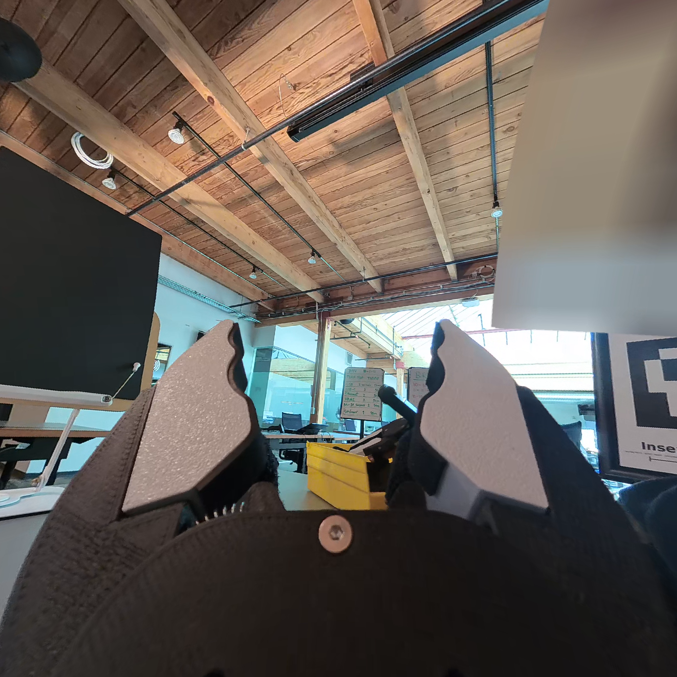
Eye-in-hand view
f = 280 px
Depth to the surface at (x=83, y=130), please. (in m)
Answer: In this image, the depth of the surface at (x=83, y=130) is roughly 2.47 m.
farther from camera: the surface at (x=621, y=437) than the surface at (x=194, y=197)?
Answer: no
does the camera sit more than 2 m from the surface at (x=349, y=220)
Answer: yes
